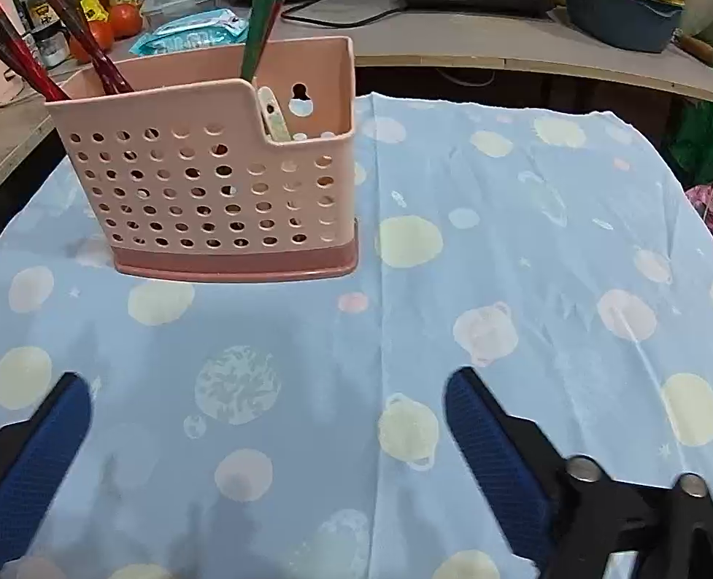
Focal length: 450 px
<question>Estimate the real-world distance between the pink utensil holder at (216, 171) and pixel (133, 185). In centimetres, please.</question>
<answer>~5.8 centimetres</answer>
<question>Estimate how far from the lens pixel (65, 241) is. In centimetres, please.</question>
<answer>~33.0 centimetres</answer>
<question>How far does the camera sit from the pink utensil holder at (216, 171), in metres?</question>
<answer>~0.241 metres</answer>
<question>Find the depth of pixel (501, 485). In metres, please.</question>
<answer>~0.088 metres</answer>
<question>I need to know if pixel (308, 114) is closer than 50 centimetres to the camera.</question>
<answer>Yes</answer>
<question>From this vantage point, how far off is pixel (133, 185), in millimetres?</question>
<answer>~248 millimetres</answer>
